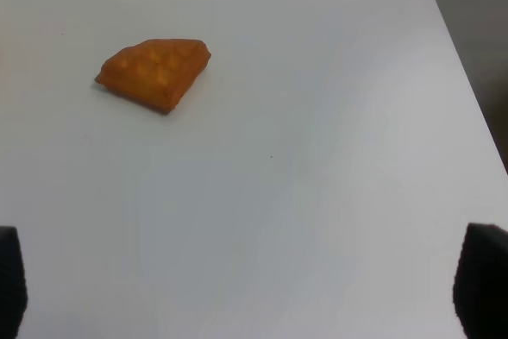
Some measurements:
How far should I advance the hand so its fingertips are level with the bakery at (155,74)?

Roughly 37.8 cm

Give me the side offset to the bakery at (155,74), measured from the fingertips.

6.4 cm to the left

